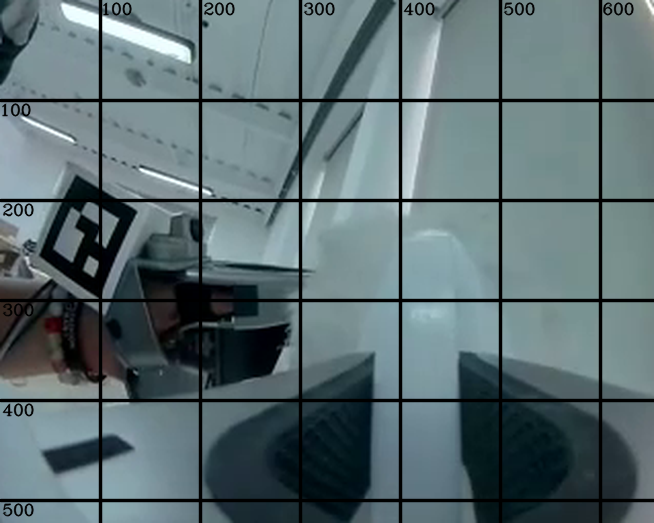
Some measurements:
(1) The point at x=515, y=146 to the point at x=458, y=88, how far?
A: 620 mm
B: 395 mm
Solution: B: 395 mm
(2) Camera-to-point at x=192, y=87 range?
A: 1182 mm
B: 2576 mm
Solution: B: 2576 mm
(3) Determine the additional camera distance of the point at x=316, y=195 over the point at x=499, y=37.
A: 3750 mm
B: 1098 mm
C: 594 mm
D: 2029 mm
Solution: D: 2029 mm
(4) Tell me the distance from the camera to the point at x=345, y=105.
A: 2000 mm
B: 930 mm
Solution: A: 2000 mm
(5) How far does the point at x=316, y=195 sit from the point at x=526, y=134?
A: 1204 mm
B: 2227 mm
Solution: B: 2227 mm
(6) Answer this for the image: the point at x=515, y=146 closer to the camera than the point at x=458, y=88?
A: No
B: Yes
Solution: B: Yes
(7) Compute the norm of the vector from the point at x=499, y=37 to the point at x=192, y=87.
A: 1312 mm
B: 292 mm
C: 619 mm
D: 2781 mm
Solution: D: 2781 mm
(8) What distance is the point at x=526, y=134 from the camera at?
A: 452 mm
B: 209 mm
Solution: A: 452 mm
